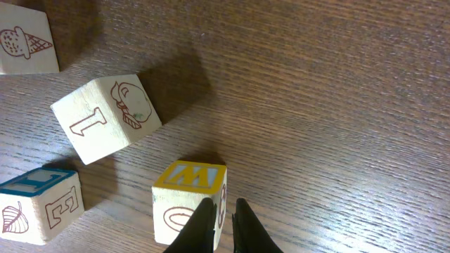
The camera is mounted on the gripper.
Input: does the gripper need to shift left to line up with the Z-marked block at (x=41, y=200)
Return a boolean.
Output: True
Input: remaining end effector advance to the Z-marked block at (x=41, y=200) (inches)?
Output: The forward offset of the Z-marked block at (x=41, y=200) from the gripper's fingertips along the approach axis is 0.7 in.
